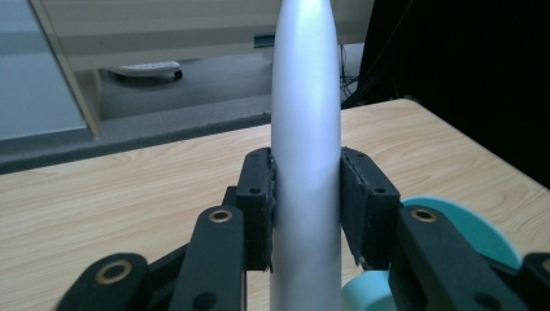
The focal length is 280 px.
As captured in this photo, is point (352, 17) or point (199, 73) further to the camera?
point (199, 73)

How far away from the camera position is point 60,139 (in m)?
1.27

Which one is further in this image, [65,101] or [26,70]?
[65,101]

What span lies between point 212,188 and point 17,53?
118.3 centimetres

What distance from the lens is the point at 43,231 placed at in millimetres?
281

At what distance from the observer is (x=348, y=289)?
0.573ft

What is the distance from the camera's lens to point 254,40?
1.35 metres

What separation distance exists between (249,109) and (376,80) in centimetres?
68.2

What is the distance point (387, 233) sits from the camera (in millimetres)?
76

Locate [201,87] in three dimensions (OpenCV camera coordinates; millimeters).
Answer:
(-457, -425, 1748)

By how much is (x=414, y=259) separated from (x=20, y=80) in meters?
1.47

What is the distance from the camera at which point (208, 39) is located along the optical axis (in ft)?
4.15

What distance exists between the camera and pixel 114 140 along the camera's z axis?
132.0 cm

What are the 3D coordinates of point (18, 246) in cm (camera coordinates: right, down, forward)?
(-24.5, 8.7, 26.7)

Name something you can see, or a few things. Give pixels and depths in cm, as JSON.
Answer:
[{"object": "handle", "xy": [306, 161], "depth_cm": 9.0}]

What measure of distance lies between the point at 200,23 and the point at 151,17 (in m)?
0.20

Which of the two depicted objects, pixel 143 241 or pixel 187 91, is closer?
pixel 143 241

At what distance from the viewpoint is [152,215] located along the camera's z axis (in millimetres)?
303
